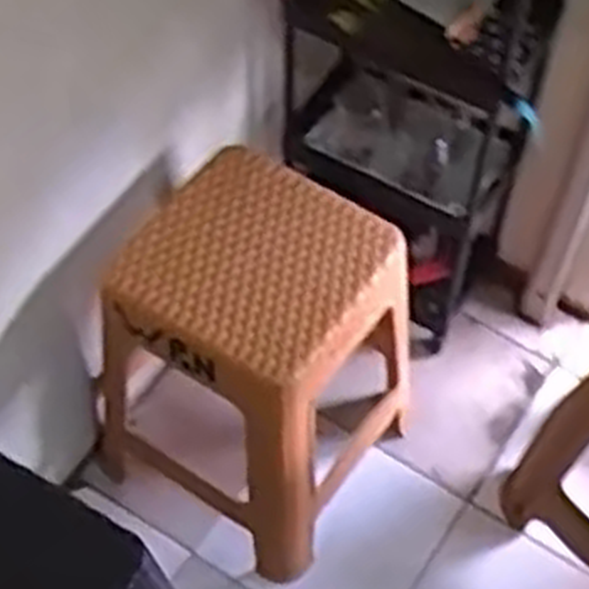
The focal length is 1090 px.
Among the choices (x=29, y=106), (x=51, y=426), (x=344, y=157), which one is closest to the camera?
(x=29, y=106)

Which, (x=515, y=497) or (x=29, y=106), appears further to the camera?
(x=515, y=497)

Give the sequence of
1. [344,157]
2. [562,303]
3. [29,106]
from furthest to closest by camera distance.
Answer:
1. [562,303]
2. [344,157]
3. [29,106]

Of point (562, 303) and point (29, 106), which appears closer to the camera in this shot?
point (29, 106)

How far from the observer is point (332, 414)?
1.688 metres

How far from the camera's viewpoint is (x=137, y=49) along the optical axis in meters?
1.300

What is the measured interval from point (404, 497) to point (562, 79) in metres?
0.650

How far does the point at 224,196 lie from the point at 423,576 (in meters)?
0.618

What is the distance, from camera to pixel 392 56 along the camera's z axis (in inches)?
56.80

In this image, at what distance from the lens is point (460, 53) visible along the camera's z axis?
1.391 m

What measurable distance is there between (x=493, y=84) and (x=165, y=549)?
0.786 m

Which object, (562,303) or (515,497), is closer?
(515,497)

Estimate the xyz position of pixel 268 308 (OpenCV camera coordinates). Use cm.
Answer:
(-3.0, 1.7, 128.1)

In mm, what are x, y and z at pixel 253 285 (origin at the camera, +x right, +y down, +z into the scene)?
(-48, -10, 1298)

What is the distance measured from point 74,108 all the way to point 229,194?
0.704 feet

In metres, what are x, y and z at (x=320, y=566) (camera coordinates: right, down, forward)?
(0.038, 0.402, 1.591)

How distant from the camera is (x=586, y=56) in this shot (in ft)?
4.651

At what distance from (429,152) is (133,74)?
18.12 inches

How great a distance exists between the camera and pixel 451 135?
157.9 centimetres

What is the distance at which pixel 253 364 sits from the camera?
1240mm

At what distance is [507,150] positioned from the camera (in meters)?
1.601

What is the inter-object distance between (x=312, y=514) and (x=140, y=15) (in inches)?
25.92

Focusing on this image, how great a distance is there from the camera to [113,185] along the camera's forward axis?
1381 millimetres
